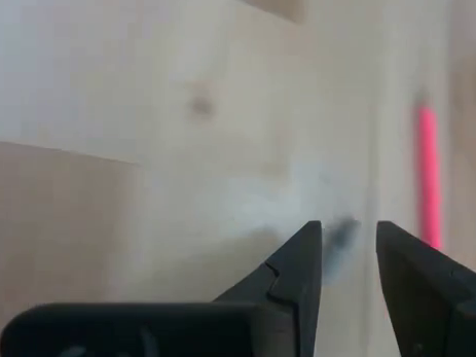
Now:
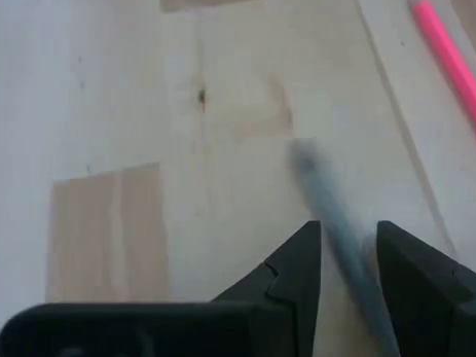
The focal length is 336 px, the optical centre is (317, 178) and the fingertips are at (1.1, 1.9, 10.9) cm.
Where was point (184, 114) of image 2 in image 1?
[178, 120]
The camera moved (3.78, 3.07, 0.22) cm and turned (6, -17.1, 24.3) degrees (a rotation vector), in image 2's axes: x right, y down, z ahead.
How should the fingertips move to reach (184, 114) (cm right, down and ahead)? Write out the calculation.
Same point in image 1: (178, 120)
Lens distortion: small
With the camera's turn undone = (178, 120) rotated by (-6, 17.1, -24.3) degrees = (280, 195)
Disparity in x = 280 - 184 = 96 px
Pixels from centre = 280 - 317 = -37 px
Depth = (focal length × move right - pixels from centre × move ahead) / disparity = (336 × 3.78 - (-37) × 0.22) / 96 = (1270.08 - (-8.14)) / 96 = 1278.22 / 96 = 13.3 cm
Right of the camera = (x - centre x) × depth / focal length = (184 - 317) × 13.3 / 336 = -5.3 cm
Down from the camera = (y - centre y) × depth / focal length = (114 - 178) × 13.3 / 336 = -2.5 cm
Offset = (right, down, depth) - fingertips = (-5.3, -2.5, 13.3) - (1.1, 1.9, 10.9) = (-6.4, -4.4, 2.4) cm
Between the fingers? no
